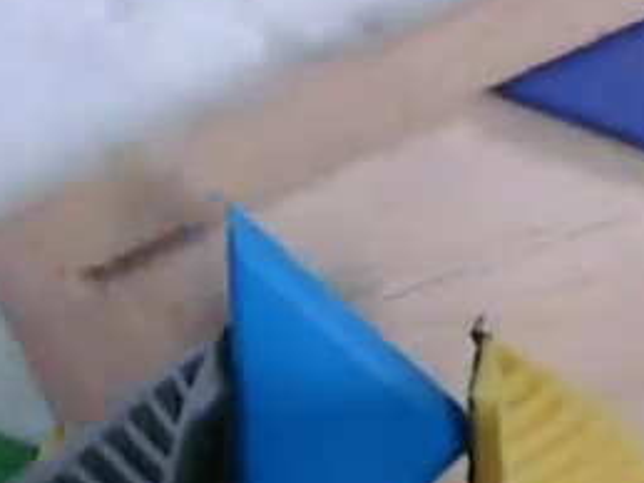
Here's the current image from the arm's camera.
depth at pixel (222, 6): 13 centimeters
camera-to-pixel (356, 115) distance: 13 centimeters
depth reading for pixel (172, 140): 13 centimeters
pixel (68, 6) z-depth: 13 centimeters
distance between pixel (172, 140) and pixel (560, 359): 6 centimeters
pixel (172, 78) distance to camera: 13 centimeters
